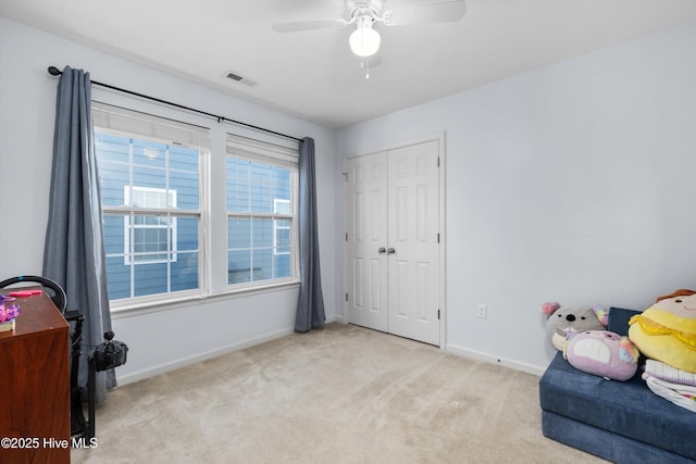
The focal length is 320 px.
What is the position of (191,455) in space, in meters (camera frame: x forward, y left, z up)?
(1.73, 0.84, -1.20)

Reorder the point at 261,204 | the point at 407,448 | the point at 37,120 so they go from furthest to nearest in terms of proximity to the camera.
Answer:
the point at 261,204, the point at 37,120, the point at 407,448

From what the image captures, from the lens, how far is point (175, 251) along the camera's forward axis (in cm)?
292

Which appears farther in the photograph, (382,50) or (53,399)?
(382,50)

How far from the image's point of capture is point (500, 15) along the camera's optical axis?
1.99 metres

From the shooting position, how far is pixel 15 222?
6.83 ft

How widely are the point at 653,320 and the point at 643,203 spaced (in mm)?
884

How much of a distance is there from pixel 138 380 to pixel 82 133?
190 centimetres

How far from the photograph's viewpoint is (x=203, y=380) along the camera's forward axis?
259cm

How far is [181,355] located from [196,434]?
110 cm

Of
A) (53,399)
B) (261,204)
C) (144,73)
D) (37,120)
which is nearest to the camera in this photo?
(53,399)

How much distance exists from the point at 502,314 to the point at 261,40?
2.94 m

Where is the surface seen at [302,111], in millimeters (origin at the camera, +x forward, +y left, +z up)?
(3637, 507, 1357)

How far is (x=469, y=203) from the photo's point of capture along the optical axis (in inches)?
121

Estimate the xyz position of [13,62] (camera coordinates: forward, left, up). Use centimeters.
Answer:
(207, 214, 109)

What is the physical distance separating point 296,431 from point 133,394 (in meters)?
1.31

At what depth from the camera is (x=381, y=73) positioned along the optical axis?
274 centimetres

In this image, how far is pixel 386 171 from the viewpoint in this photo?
3.74m

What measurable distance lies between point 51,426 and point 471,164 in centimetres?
319

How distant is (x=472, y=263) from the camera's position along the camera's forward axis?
3064 millimetres

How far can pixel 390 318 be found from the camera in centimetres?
372

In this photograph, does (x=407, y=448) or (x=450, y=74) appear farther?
(x=450, y=74)

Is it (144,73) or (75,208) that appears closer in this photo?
(75,208)
